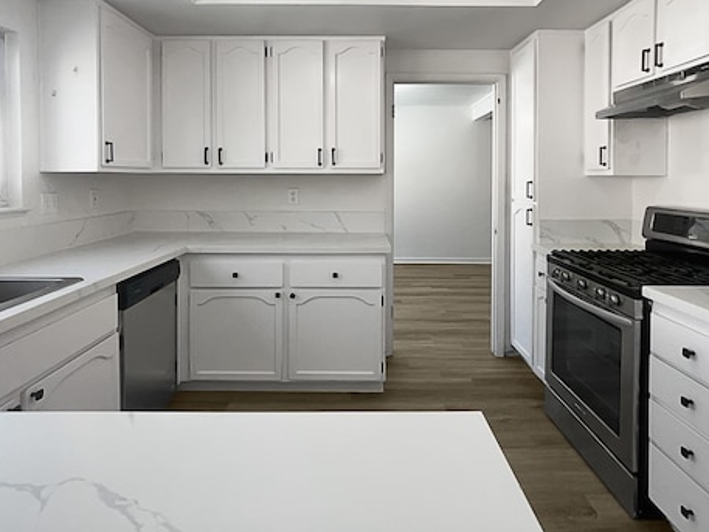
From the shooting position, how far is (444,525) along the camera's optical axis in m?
0.72

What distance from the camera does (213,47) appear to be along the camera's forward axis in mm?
4173

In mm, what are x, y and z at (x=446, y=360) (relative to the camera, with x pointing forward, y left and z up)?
(4852, -634, -657)

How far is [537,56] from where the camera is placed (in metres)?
4.14

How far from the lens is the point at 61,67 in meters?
3.34

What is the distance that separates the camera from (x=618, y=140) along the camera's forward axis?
373 cm

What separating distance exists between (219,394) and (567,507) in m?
2.11

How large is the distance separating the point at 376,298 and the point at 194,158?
4.64 feet

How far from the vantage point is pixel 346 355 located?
156 inches

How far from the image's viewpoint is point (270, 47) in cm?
416

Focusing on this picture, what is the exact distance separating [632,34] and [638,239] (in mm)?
1179

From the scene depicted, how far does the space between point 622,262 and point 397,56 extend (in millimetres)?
2221

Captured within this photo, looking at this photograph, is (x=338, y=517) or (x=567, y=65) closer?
(x=338, y=517)

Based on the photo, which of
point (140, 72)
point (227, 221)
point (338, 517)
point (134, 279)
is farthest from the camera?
point (227, 221)

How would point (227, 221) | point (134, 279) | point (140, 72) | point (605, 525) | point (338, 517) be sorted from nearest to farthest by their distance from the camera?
point (338, 517)
point (605, 525)
point (134, 279)
point (140, 72)
point (227, 221)

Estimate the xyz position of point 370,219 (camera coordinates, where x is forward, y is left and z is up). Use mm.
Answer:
(4653, -102, 312)

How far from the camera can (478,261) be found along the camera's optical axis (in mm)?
10108

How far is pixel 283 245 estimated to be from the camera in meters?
3.90

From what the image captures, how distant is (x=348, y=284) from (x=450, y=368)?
1.15 metres

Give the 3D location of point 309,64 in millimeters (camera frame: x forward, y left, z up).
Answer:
(4165, 272, 1215)

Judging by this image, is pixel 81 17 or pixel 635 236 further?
pixel 635 236

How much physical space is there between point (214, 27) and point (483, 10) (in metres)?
1.51

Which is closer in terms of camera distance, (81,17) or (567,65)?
(81,17)
